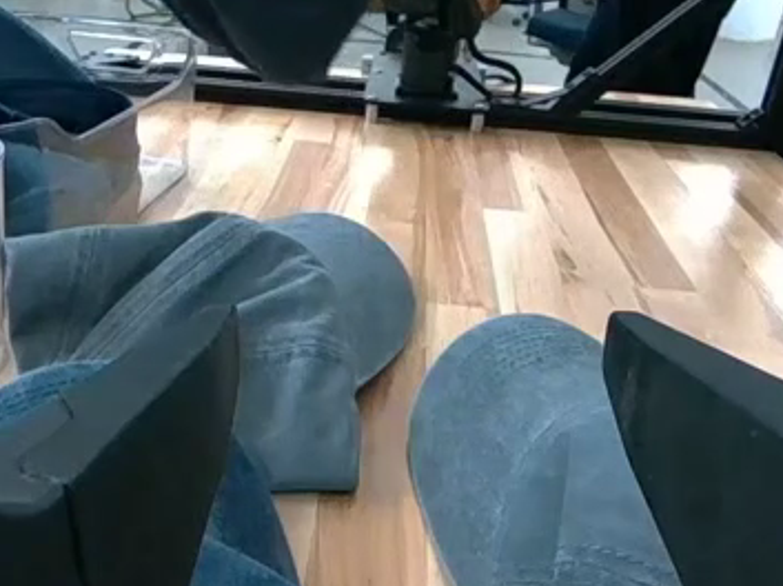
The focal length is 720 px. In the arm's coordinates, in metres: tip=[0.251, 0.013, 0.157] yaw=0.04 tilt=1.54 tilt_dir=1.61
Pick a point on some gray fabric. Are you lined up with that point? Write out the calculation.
Gray fabric: at (537, 516)
Where the gripper would land if lowered vertically: below the picture
Error right in the picture ≈ 0.045 m
Error up in the picture ≈ 0.072 m
Picture right, in the arm's axes = (cos(yaw), sin(yaw)) = (cos(0.04), sin(0.04)) = (0.999, 0.040)
Picture up, in the arm's axes = (-sin(yaw), cos(yaw)) = (-0.040, 0.999)
Move = error right · picture right + error up · picture up = 0.045 · (0.999, 0.040) + 0.072 · (-0.040, 0.999) = (0.042, 0.074) m
Target = tip + move = (0.251, 0.013) + (0.042, 0.074) = (0.293, 0.087) m
Distance to move = √(0.042² + 0.074²) = 0.085 m
Lined up (within 0.02 m)? 0.085 ≥ 0.02, so no
